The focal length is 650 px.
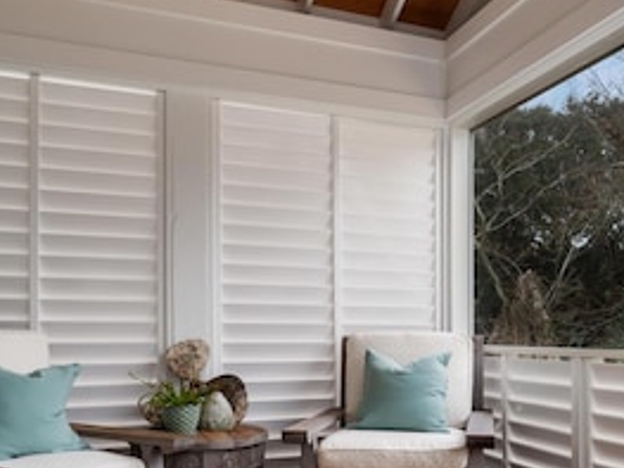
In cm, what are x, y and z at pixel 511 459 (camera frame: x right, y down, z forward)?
(107, 121, 322)

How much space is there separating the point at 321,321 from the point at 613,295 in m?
1.58

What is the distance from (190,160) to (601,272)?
2.14m

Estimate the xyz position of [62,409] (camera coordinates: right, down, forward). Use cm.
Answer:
(-100, 72, 264)

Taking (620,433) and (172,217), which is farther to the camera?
(172,217)

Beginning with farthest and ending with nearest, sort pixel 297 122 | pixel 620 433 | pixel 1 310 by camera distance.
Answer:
pixel 297 122
pixel 1 310
pixel 620 433

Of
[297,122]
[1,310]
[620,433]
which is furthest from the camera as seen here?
[297,122]

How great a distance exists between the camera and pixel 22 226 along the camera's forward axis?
10.9 feet

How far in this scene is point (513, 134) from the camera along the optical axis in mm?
3725

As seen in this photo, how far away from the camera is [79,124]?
3483 mm

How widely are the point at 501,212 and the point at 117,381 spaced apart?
230 centimetres

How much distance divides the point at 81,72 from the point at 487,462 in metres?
2.92

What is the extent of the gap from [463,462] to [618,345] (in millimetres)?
842

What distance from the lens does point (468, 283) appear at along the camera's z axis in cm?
387

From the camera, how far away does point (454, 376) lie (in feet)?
10.5

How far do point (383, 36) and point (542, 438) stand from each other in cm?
245

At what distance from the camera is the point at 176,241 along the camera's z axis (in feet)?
11.4

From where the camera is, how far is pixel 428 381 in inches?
120

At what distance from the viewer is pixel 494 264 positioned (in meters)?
3.74

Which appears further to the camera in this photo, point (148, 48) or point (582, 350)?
point (148, 48)

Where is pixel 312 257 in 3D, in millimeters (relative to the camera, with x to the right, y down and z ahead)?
(15, 154, 3679)

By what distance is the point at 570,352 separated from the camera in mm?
2855

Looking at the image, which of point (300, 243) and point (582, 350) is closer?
point (582, 350)
